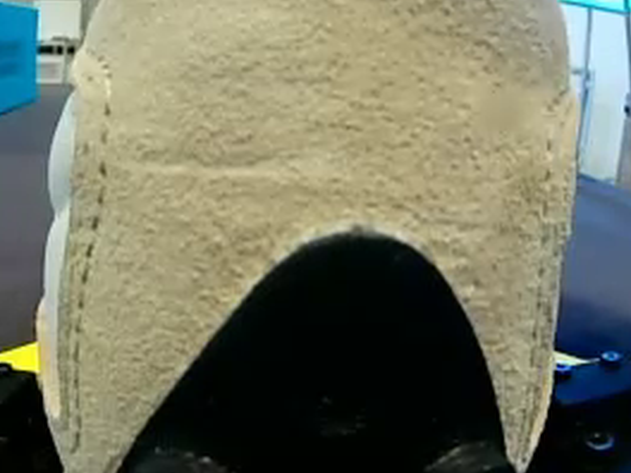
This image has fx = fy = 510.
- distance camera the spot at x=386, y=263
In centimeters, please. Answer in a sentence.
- The range from the camera to the spot at x=386, y=263 is 4.9 centimeters.
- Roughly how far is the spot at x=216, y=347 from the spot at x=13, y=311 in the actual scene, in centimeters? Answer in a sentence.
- The straight-line distance between the spot at x=216, y=347 and the spot at x=13, y=311 is 14.9 centimeters.
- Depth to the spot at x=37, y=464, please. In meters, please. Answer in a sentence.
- The estimated depth of the spot at x=37, y=464 from the camera is 0.067 meters.
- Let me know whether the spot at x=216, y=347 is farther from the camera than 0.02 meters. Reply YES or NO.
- YES.
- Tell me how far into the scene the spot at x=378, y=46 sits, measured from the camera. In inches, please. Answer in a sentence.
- Relative to the camera, the spot at x=378, y=46 sits at a depth of 1.9 inches.
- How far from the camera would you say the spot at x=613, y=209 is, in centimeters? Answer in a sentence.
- In camera coordinates, the spot at x=613, y=209 has a depth of 35.8 centimeters.
